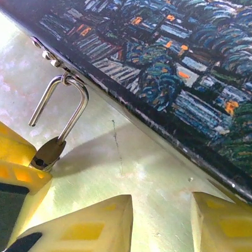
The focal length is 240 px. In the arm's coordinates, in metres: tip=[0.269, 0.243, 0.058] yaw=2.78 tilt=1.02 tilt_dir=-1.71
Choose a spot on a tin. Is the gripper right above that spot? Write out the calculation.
Tin: pixel (204, 56)
Going straight down, the gripper lands at: (190, 219)
Gap right in the image ≈ 0.029 m
Gap up in the image ≈ 0.033 m
Image right, in the arm's axes = (cos(yaw), sin(yaw)) = (cos(2.78), sin(2.78)) = (-0.935, 0.354)
Image up, in the arm's axes = (-sin(yaw), cos(yaw)) = (-0.354, -0.935)
Move = gap right × image right + gap up × image up = 0.029 × (-0.935, 0.354) + 0.033 × (-0.354, -0.935) = (-0.039, -0.021) m
Goal = tip + move = (0.269, 0.243) + (-0.039, -0.021) = (0.230, 0.222) m
Distance to move = √((-0.039)² + (-0.021)²) = 0.044 m
Lined up (within 0.02 m)? 0.044 ≥ 0.02, so no
